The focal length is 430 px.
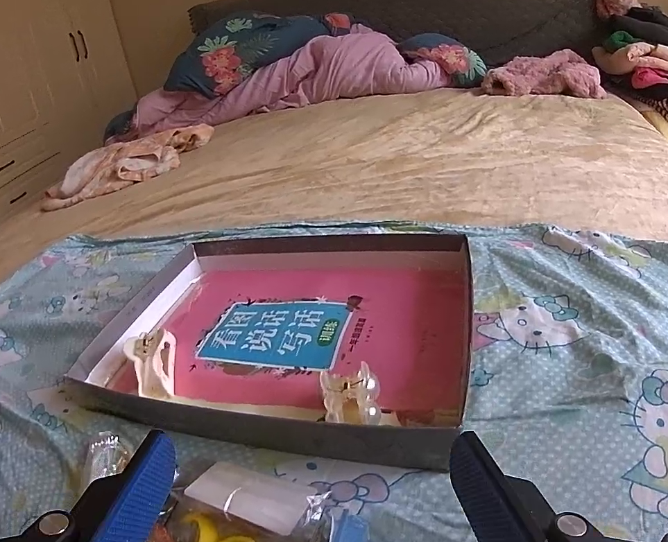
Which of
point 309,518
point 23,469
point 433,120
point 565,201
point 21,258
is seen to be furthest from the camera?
point 433,120

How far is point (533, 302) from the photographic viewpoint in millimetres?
342

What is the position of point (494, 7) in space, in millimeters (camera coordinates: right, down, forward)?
(732, -1223, 1578)

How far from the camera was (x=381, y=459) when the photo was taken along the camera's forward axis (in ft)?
0.76

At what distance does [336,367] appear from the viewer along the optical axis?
310 mm

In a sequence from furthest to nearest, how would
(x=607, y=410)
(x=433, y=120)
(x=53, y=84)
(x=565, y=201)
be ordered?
(x=53, y=84) → (x=433, y=120) → (x=565, y=201) → (x=607, y=410)

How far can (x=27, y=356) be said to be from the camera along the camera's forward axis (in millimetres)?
401

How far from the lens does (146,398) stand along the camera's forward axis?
258 mm

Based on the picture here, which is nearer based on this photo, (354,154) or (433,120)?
(354,154)

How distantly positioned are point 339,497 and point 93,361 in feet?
0.81

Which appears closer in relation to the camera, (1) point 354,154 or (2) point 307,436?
(2) point 307,436

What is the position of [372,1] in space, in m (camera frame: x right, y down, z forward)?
(0.201, -1.321, 1.764)

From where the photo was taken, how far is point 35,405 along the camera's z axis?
0.31m

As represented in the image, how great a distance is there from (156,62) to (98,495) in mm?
3074

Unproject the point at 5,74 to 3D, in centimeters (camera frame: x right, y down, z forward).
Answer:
(-180.3, -120.0, 167.9)

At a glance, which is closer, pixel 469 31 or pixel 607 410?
pixel 607 410

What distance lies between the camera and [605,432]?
0.21 metres

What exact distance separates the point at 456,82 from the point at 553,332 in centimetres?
134.4

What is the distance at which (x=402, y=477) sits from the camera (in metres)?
0.22

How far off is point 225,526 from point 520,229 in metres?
0.41

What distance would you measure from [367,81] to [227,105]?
0.52m

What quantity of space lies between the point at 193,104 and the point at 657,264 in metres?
1.50

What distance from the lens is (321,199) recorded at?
624mm
